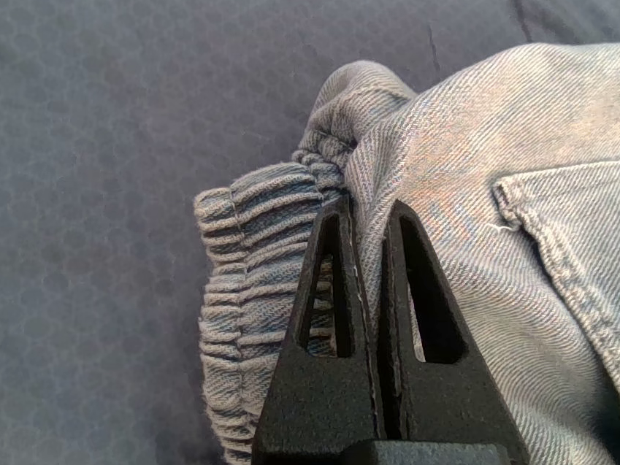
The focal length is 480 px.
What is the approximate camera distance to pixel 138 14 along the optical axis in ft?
0.607

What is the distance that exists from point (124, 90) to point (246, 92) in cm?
4.7

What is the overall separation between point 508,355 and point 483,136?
69mm

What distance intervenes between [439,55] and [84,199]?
183mm

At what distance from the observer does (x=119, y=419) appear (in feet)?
0.528

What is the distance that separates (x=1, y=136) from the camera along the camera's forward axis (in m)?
0.159

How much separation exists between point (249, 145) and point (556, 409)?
0.143 m

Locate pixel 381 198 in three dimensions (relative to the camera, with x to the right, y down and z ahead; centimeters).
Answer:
(1.9, -0.9, 12.6)

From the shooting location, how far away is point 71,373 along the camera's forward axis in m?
0.157

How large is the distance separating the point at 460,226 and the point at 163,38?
0.134 m

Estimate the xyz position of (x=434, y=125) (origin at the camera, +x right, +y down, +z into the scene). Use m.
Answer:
(0.037, -0.032, 0.141)

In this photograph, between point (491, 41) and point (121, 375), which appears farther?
point (491, 41)

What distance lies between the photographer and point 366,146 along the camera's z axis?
13.5cm

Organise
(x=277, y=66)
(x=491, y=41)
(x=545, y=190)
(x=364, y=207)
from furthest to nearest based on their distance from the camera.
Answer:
(x=491, y=41)
(x=277, y=66)
(x=545, y=190)
(x=364, y=207)

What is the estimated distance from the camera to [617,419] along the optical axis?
0.140 metres

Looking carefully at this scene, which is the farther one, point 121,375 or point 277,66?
point 277,66

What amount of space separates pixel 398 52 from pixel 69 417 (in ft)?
0.679

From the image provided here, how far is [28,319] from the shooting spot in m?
0.154

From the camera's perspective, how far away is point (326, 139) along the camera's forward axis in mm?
150

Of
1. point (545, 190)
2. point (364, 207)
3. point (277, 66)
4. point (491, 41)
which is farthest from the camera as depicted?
point (491, 41)

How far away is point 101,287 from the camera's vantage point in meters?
0.164

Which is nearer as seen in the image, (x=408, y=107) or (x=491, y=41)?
(x=408, y=107)

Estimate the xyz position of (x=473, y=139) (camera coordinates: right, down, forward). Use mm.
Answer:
(53, -30, 151)
